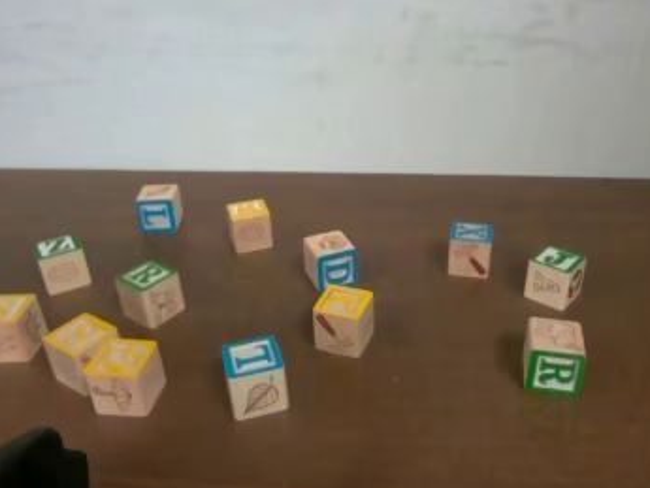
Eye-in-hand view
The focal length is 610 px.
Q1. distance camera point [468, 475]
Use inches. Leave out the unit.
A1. 11.6

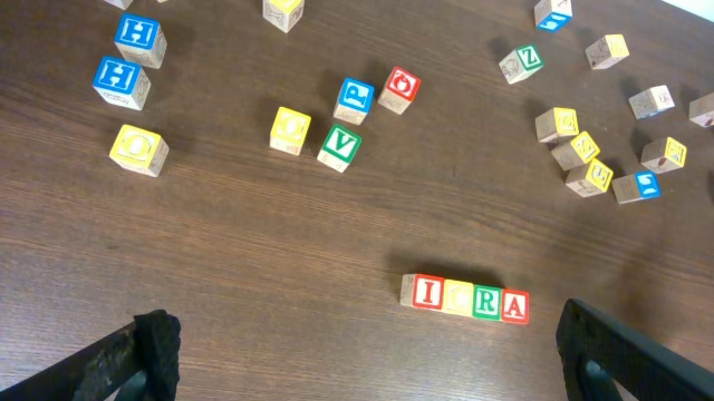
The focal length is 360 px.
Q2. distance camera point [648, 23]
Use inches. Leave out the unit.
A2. 20.9

